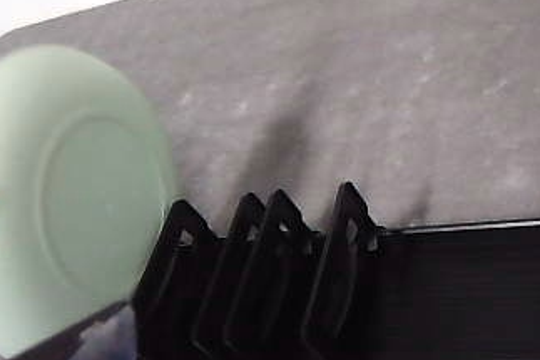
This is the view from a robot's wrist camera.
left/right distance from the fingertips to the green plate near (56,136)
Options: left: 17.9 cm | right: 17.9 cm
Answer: left: 17.9 cm
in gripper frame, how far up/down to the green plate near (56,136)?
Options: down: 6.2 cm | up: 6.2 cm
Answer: down: 6.2 cm
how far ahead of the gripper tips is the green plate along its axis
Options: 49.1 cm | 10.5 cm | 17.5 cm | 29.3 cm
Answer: 29.3 cm
